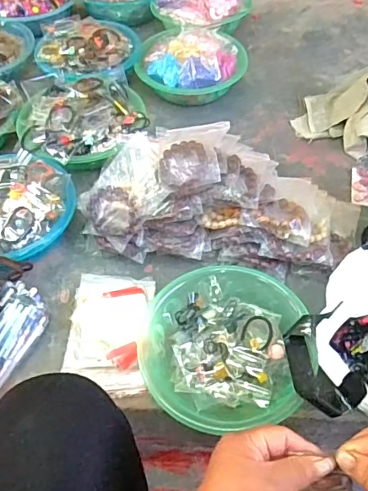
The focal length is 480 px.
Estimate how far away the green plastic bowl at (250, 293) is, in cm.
66.5
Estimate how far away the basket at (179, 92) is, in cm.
104.3
